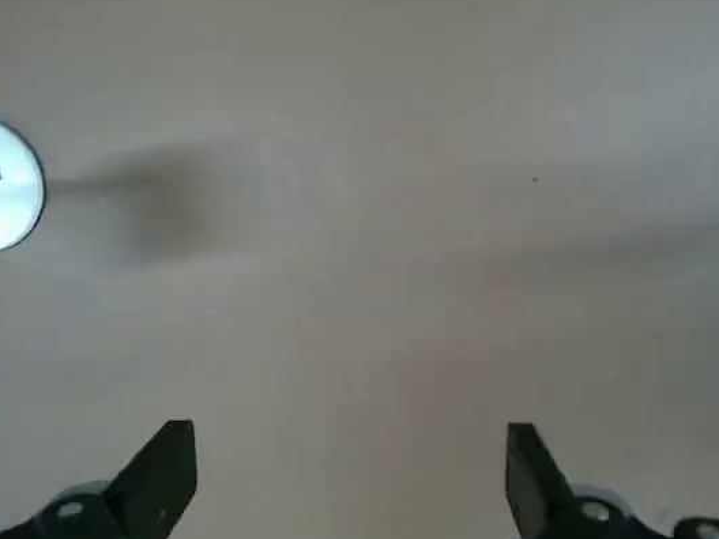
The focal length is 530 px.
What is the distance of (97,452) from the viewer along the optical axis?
60.4cm

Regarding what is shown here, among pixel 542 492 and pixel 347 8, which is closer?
pixel 542 492

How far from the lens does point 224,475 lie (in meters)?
0.599

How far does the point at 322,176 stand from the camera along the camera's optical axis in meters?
0.542

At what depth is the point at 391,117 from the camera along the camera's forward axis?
52.9 centimetres

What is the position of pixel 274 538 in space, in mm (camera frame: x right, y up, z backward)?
(-96, -306, -608)

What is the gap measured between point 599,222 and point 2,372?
66.3cm

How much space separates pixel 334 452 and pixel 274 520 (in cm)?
10.8

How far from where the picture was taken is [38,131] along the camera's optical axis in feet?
1.811

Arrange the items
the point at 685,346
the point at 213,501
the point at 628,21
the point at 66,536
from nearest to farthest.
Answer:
1. the point at 66,536
2. the point at 628,21
3. the point at 685,346
4. the point at 213,501

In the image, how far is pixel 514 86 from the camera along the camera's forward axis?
1.695 ft

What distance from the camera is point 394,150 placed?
53.4 cm

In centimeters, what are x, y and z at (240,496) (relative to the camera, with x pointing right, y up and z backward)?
(-13.3, -25.5, -60.2)

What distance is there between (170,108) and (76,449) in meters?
0.392

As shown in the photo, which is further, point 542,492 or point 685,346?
point 685,346

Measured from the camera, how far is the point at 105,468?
0.607 meters

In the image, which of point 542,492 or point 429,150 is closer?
point 542,492

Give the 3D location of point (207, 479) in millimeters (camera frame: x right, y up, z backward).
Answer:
(-170, -236, -601)

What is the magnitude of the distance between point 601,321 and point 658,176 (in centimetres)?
16.0

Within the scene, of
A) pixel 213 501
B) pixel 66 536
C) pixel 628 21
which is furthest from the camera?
pixel 213 501

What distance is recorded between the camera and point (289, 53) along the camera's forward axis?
52.5cm

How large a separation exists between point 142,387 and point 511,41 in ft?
1.743

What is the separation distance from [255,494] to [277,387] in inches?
5.12
